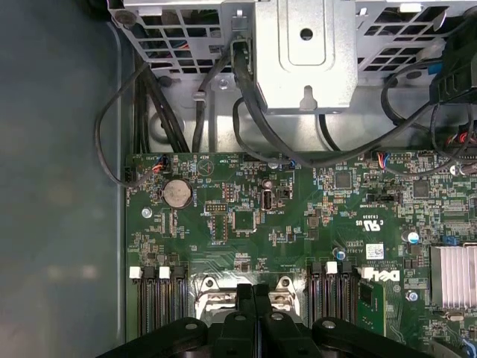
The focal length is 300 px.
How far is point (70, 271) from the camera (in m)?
0.153
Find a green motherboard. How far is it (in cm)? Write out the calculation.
Position in the image: (348, 230)
Edge pixels: (127, 252), (428, 252)
Size in pixels = 428 - 127 = 301 px
True size ~ 22.3 cm
Distance from the camera = focal length * true size / size in pixels = 300 * 22.3 / 301 = 22.2 cm
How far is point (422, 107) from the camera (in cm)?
20.0
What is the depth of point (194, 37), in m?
0.176
